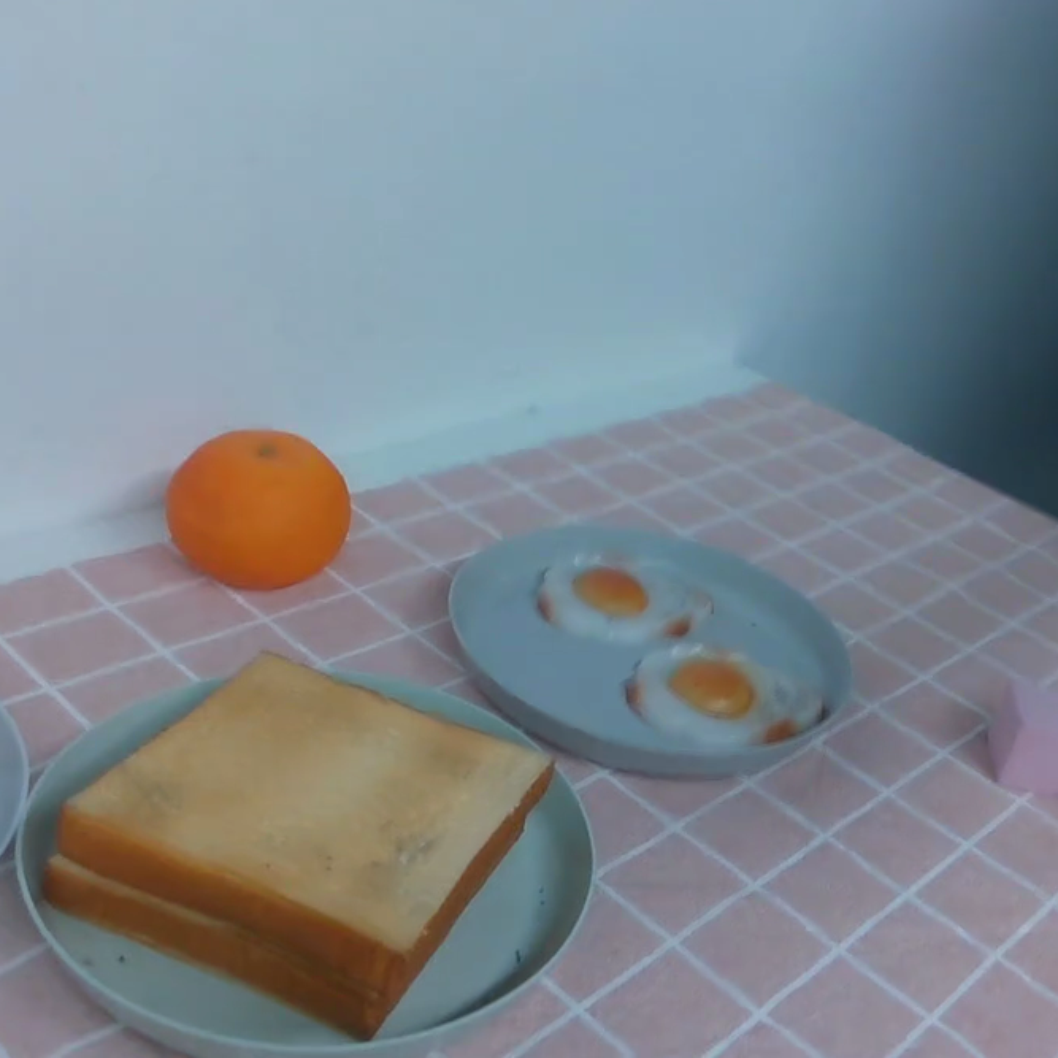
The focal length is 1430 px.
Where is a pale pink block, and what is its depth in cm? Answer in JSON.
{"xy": [1044, 730], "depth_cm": 61.8}
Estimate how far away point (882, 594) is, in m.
0.78
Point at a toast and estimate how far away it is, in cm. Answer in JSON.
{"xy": [318, 809], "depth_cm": 45.4}
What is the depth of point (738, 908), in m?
0.53
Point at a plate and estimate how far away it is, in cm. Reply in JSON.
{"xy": [459, 1004], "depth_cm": 45.2}
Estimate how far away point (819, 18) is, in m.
0.87
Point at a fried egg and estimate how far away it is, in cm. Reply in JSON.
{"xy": [706, 695], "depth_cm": 62.1}
